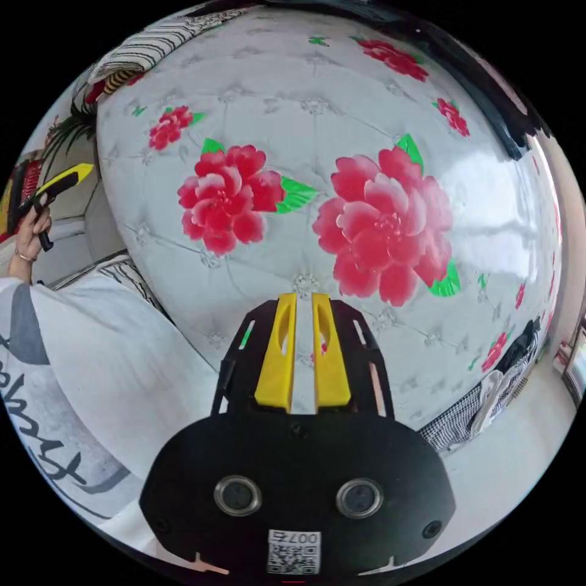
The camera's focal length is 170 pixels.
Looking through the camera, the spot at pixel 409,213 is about 5.1 in away.
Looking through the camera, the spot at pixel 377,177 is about 4.7 in away.
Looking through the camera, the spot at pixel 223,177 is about 4.9 in away.
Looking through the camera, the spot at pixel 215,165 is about 4.7 in away.
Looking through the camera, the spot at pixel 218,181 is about 4.9 in away.
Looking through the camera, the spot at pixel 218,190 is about 5.0 in away.
